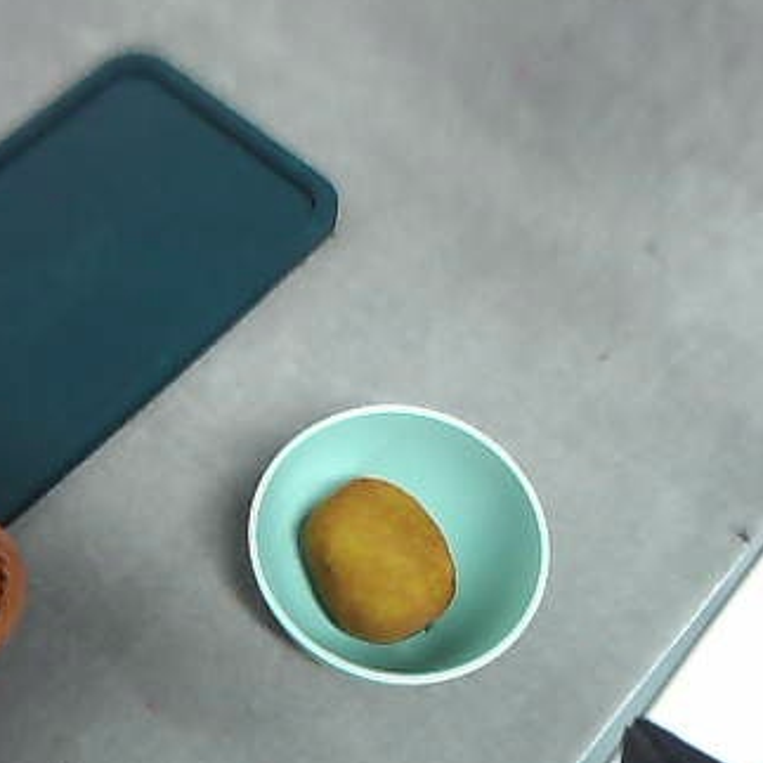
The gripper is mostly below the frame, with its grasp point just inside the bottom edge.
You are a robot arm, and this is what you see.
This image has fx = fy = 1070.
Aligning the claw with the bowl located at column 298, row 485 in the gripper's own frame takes 1.9 cm right and 8.8 cm down.
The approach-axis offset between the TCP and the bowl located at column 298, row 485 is 33.6 cm.
